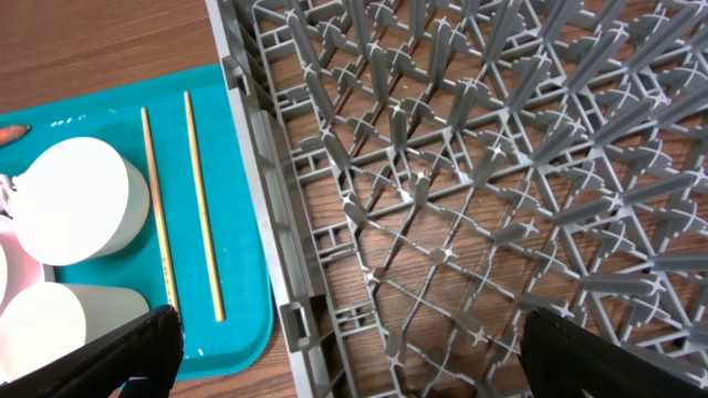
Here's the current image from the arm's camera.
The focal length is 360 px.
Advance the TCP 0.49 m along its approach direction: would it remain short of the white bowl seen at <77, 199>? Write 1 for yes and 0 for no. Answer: 0
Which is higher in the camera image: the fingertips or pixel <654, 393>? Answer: The fingertips are higher in the camera image.
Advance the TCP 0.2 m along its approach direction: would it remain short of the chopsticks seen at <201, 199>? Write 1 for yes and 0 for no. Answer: 1
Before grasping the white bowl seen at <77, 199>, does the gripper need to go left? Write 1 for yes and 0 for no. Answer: 1
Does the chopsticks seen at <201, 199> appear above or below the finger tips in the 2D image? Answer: The chopsticks seen at <201, 199> appears above the finger tips in the 2D image.
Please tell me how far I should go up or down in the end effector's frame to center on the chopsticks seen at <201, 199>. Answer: In the tool frame, the vertical correction needed to align with the chopsticks seen at <201, 199> is 0.078 m down.
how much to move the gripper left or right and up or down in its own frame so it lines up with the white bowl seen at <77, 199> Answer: It's 0.252 m to the left and 0.066 m down in the gripper's frame.
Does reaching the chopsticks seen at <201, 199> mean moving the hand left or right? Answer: The chopsticks seen at <201, 199>? left.
